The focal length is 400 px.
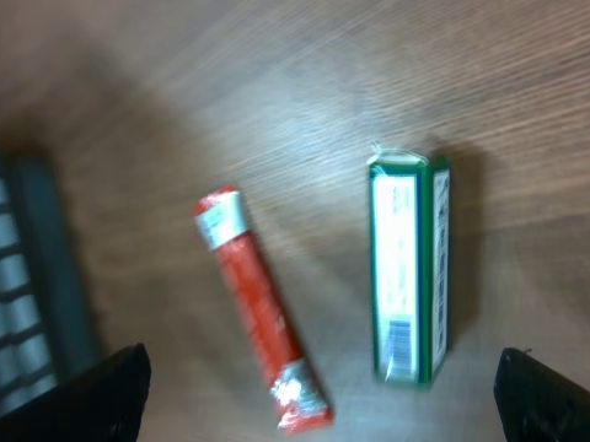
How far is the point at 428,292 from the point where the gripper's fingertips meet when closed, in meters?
0.07

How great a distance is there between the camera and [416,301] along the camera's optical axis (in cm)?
15.1

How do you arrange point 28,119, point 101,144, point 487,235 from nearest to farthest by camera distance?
1. point 487,235
2. point 101,144
3. point 28,119

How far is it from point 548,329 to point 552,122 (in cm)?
8.4

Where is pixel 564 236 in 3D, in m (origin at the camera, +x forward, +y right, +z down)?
(0.149, 0.106, 0.006)

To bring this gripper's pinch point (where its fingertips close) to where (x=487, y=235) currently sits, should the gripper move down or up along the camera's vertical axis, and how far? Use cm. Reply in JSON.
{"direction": "up", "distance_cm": 2.9}

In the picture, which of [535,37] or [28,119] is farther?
[28,119]

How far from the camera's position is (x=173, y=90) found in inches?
10.62

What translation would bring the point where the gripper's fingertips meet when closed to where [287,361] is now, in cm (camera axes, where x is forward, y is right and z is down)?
(14.0, -1.1, 4.8)

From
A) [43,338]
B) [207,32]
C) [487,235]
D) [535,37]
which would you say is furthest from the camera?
[43,338]

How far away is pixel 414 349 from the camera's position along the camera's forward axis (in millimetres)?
153

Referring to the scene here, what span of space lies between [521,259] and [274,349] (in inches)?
5.71

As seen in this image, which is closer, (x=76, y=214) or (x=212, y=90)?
(x=212, y=90)

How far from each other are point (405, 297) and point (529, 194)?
0.07 metres

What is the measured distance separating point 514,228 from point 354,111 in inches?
3.59

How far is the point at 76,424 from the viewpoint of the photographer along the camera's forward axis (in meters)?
0.07

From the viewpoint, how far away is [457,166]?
16.9 cm

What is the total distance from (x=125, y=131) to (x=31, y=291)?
6.68 inches

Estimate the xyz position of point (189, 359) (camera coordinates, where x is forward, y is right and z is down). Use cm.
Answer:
(30.9, -7.9, 10.5)

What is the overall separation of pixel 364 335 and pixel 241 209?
0.10 m

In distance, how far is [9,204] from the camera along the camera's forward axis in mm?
357

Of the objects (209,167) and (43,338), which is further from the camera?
(43,338)

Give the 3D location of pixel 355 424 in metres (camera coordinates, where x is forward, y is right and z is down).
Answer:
(0.225, 0.035, 0.116)

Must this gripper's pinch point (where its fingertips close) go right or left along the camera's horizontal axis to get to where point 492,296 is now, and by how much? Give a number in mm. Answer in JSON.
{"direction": "right", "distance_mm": 80}

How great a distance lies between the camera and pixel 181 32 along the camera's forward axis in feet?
0.84

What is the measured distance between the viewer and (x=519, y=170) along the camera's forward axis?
0.15 metres

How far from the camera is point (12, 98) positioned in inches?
16.33
